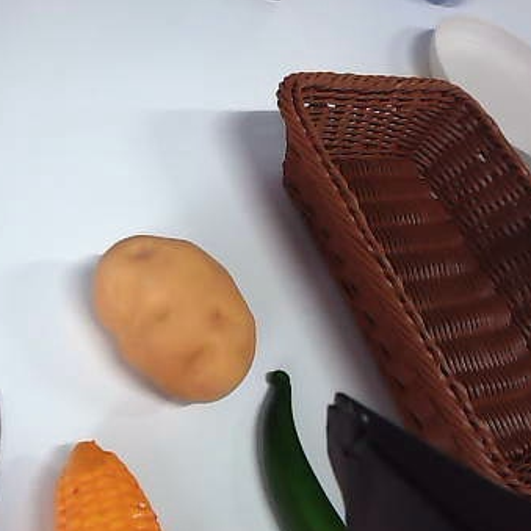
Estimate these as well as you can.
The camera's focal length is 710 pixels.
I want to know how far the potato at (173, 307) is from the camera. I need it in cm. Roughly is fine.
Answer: 32
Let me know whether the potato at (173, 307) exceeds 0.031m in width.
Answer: Yes
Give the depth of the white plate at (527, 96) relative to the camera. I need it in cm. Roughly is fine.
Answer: 72
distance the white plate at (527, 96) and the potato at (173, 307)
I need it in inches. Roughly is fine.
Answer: 22
